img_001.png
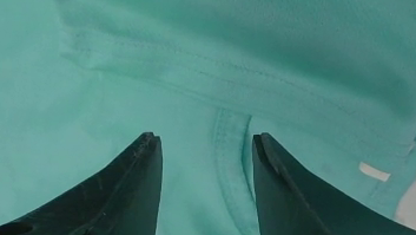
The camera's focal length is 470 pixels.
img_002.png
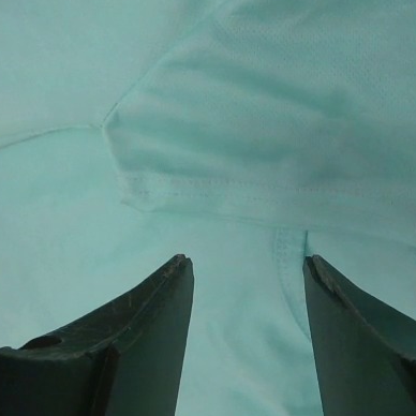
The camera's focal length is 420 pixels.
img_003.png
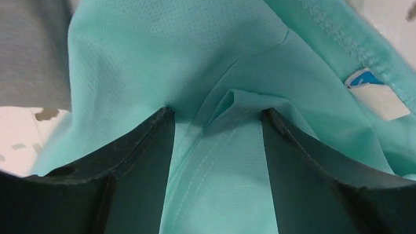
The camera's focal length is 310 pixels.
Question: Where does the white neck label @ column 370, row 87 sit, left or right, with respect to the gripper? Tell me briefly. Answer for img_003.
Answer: My answer: right.

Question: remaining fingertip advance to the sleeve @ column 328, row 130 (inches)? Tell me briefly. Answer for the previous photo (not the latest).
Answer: Close to 2.3in.

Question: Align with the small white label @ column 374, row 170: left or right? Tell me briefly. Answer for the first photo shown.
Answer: For the small white label @ column 374, row 170, it's right.

